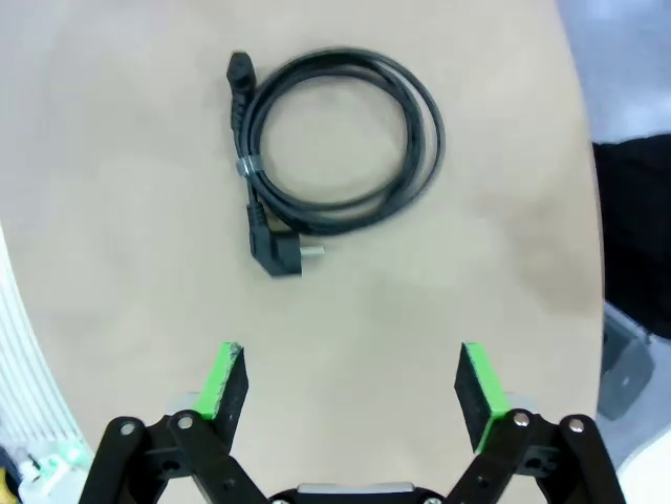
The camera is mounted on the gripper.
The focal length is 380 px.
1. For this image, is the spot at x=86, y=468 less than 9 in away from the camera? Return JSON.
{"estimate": false}
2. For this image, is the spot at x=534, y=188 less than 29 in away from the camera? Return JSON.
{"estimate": true}
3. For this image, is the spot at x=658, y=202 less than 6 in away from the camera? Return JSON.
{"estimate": false}
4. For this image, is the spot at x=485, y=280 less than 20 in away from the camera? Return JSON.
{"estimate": true}
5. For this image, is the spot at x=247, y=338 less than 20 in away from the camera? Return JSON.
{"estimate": true}
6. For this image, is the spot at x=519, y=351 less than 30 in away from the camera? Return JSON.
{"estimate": true}
